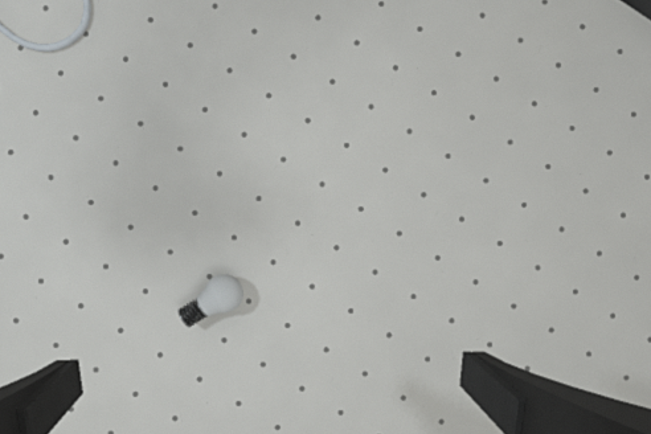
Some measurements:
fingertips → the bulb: 17 centimeters.
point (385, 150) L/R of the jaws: Right.
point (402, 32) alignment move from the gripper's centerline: 11 centimeters to the right, then 16 centimeters up.
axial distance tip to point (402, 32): 23 centimeters.
